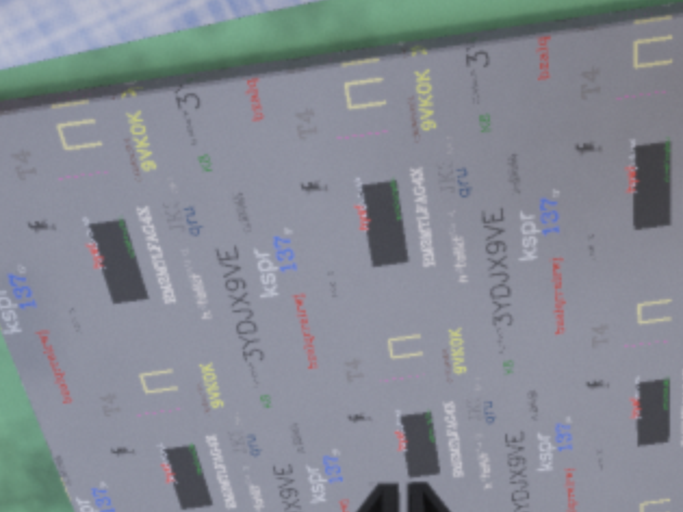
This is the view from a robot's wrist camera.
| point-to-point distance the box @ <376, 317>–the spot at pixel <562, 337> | 5cm |
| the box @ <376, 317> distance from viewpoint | 22cm |
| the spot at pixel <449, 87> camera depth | 19cm |
